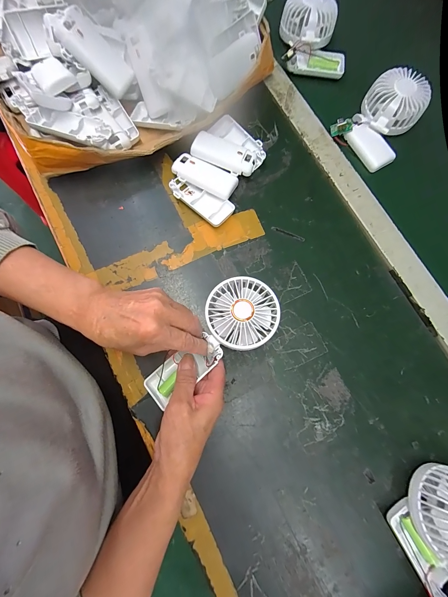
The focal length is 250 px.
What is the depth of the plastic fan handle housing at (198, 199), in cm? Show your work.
Edges: (172, 178), (226, 219)
True size ≈ 9.9 cm
Size in pixels = √((226 − 172)² + (219 − 178)²) = 68 px
Depth = focal length × true size ÷ size in pixels = 250 × 9.9 ÷ 68 = 36.4 cm
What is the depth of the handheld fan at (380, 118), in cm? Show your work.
Edges: (426, 78), (353, 152)
True size ≈ 15.8 cm
Size in pixels = √((426 − 353)² + (152 − 78)²) = 104 px
Depth = focal length × true size ÷ size in pixels = 250 × 15.8 ÷ 104 = 38.0 cm
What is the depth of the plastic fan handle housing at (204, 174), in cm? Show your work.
Edges: (175, 160), (234, 190)
True size ≈ 9.7 cm
Size in pixels = √((234 − 175)² + (190 − 160)²) = 66 px
Depth = focal length × true size ÷ size in pixels = 250 × 9.7 ÷ 66 = 36.7 cm
